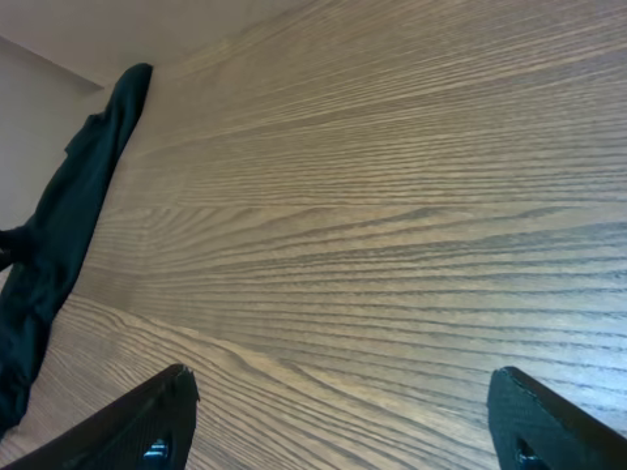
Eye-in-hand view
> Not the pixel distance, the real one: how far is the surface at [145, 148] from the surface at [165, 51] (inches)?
6.4 inches.
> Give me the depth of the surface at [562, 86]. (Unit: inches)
9.7 inches.
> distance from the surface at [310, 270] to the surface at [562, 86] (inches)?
8.2 inches.
